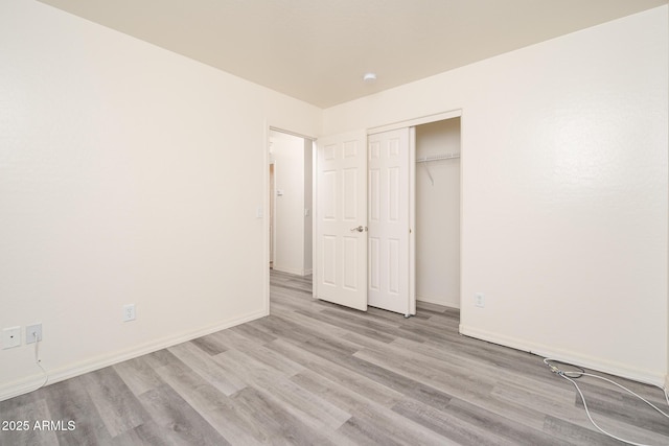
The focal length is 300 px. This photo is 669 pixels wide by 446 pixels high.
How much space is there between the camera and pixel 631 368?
2.09 m

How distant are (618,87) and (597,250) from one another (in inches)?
45.4

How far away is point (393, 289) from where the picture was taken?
3439 millimetres

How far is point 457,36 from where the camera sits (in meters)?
2.34

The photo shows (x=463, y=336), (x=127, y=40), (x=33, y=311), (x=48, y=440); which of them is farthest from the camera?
(x=463, y=336)

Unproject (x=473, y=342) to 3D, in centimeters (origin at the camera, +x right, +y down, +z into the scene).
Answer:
(122, 105, 268)

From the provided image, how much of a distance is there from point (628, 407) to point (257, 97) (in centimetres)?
377

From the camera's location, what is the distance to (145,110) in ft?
7.98

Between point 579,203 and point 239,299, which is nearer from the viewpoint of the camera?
point 579,203

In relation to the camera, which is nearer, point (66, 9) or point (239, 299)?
point (66, 9)

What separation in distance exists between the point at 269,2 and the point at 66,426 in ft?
8.89

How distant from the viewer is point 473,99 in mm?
2766

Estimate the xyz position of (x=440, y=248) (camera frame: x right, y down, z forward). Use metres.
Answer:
(1.31, 0.31, 3.75)

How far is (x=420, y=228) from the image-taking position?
3.92 meters

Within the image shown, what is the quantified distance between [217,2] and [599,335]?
3.51m

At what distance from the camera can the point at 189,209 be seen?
271 centimetres

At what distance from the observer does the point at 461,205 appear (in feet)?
9.37

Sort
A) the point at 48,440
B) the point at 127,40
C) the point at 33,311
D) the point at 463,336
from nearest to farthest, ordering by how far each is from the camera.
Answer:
the point at 48,440 → the point at 33,311 → the point at 127,40 → the point at 463,336

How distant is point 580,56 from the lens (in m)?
2.27

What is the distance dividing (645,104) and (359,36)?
6.65 ft

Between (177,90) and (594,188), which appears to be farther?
(177,90)

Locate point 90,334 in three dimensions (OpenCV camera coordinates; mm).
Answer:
(-1745, 800, 2178)

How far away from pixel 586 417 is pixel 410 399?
95cm
